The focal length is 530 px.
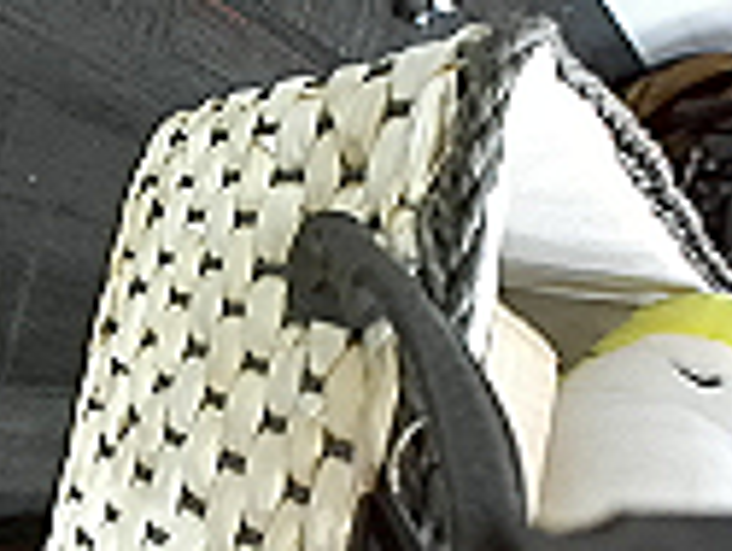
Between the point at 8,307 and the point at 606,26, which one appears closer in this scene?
the point at 8,307

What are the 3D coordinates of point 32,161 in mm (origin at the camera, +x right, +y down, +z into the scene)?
(-386, -133, 575)

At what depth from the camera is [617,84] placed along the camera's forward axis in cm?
170.6

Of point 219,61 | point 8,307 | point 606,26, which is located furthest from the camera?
point 606,26

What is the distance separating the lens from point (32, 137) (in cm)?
57.5

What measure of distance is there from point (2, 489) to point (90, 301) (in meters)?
0.236

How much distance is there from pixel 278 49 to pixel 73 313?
512mm

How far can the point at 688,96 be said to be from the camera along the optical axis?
1.589 m

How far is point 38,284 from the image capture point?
58.1 centimetres

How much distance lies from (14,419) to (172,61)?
0.500m

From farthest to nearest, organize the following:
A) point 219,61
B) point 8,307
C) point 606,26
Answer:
1. point 606,26
2. point 219,61
3. point 8,307

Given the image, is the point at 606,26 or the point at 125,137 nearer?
the point at 125,137

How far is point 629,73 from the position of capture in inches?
66.87

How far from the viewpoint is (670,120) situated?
155.4cm

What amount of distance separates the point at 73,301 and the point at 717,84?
172.7 cm

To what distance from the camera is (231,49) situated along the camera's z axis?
0.771 metres

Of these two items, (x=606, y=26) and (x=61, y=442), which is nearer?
(x=61, y=442)

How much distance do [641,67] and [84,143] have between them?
166.7 centimetres

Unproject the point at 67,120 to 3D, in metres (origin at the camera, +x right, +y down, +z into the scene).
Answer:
(-0.359, -0.187, 0.604)

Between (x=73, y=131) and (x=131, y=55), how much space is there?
0.133 meters

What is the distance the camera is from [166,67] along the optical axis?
69.7 cm

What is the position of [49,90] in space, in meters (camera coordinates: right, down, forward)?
(-0.371, -0.217, 0.587)

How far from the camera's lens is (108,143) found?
63.9 centimetres
